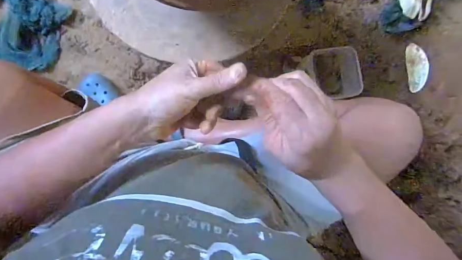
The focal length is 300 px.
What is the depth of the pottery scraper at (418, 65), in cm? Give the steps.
Endpoints: (412, 43), (418, 92)
True span ≈ 14.5 cm
Span in pixels = √((418 - 412)² + (92 - 43)²) = 49 px
Depth = focal length · true span / span in pixels = 300 · 14.5 / 49 = 88.8 cm
